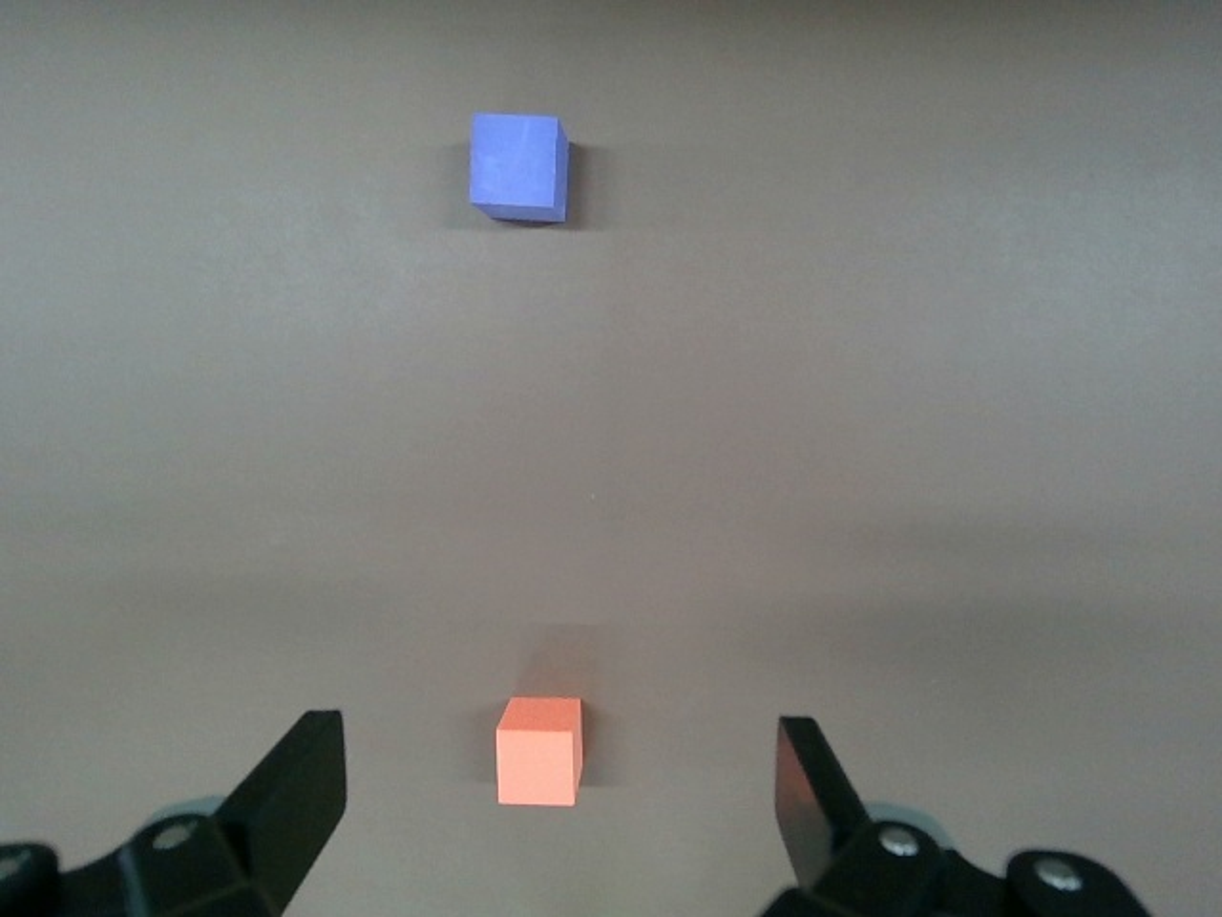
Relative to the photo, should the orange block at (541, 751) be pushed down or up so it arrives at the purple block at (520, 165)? up
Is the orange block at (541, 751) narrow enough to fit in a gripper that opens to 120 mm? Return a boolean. true
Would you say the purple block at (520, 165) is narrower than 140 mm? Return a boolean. true
